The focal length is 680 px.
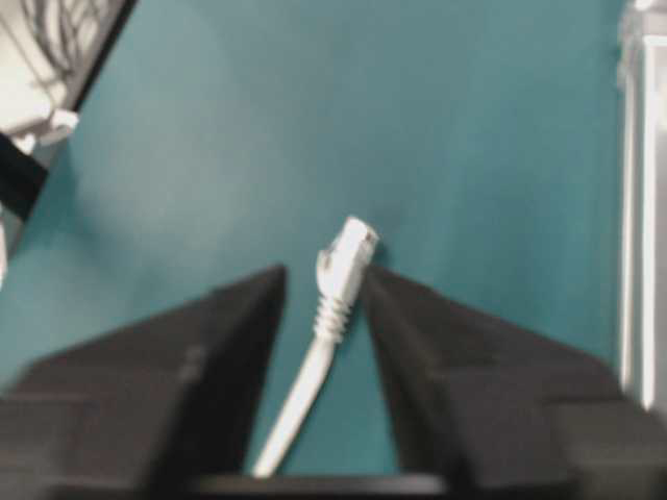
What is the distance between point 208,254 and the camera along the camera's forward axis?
0.768 feet

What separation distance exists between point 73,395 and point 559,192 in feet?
0.610

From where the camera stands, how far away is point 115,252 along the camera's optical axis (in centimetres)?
23.9

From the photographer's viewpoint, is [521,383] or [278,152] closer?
[521,383]

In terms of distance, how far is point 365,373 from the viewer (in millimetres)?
218

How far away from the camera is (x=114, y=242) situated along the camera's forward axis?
240 millimetres

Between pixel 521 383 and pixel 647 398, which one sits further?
pixel 647 398

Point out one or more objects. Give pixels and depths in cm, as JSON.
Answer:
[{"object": "plug", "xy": [344, 255], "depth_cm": 21.2}]

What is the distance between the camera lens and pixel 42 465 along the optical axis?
0.067 m

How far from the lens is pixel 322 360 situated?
0.704 feet

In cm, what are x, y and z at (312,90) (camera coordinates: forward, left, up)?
(25.0, 0.6, 6.3)

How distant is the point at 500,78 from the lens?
0.242 meters

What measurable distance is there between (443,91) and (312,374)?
0.111 metres

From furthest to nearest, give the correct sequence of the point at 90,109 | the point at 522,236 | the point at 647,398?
the point at 90,109 > the point at 522,236 > the point at 647,398

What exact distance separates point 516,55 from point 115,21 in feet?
0.527

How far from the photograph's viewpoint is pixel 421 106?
0.795ft

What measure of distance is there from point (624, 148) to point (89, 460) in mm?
202

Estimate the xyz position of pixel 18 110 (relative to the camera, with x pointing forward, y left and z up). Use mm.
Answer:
(267, 123, 59)
